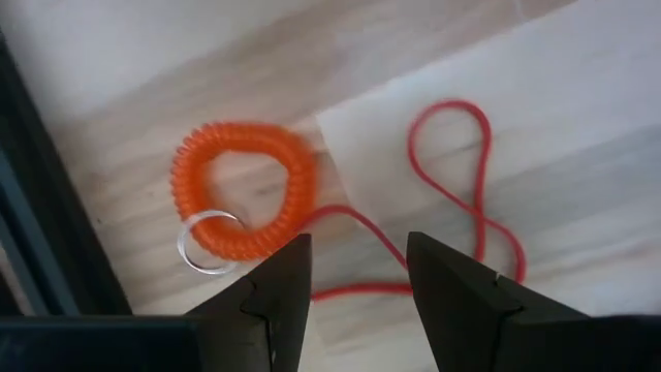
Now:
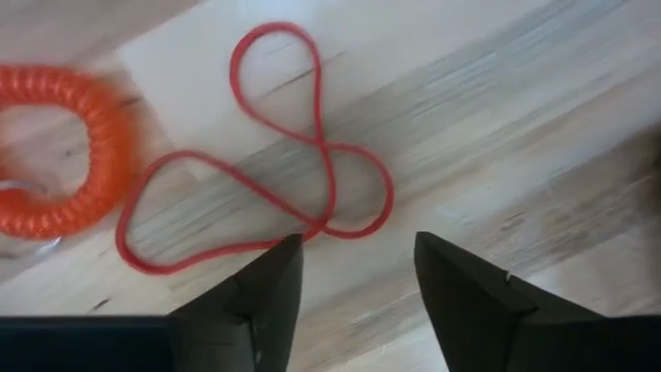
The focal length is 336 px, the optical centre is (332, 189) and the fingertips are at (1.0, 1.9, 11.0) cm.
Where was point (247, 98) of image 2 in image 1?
[418, 162]
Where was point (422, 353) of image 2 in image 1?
out of view
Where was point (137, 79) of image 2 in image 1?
[326, 139]
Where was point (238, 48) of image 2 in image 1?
[417, 118]
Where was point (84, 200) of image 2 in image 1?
[273, 233]
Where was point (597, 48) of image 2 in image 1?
out of view
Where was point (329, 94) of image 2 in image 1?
[492, 166]
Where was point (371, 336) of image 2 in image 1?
out of view
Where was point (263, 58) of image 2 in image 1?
[438, 128]
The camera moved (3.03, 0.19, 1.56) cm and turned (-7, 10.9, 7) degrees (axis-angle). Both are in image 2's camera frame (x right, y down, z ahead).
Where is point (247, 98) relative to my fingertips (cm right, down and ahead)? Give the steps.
Same point in image 1: (418, 162)
Lens distortion: small
With the camera's turn undone = (418, 162) rotated by (7, -10.9, -7) degrees = (347, 115)
Shift in x = 347 - 247 = 100 px
Pixels from centre = 347 - 332 = 15 px
Depth = (focal length × move right - pixels from centre × move ahead) / shift = (336 × 3.03 - 15 × 1.56) / 100 = (1018.08 - 23.4) / 100 = 994.68 / 100 = 9.9 cm
Right of the camera = (x - centre x) × depth / focal length = (247 - 332) × 9.9 / 336 = -2.5 cm
Down from the camera = (y - centre y) × depth / focal length = (98 - 189) × 9.9 / 336 = -2.7 cm
From the fingertips = (right, down, depth) - fingertips = (-2.5, -2.7, 9.9) - (1.0, 1.9, 11.0) = (-3.5, -4.6, -1.1) cm
Between the fingers? no
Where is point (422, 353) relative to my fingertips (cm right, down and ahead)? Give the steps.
Same point in image 1: out of view, so can't triangulate
Depth by eye ≈ 13.2 cm
Right of the camera = (x - centre x) × depth / focal length = (422 - 332) × 13.2 / 336 = 3.5 cm
Down from the camera = (y - centre y) × depth / focal length = (353 - 189) × 13.2 / 336 = 6.4 cm
From the fingertips = (right, down, depth) - fingertips = (3.5, 6.4, 13.2) - (1.0, 1.9, 11.0) = (2.5, 4.5, 2.2) cm
Between the fingers? no
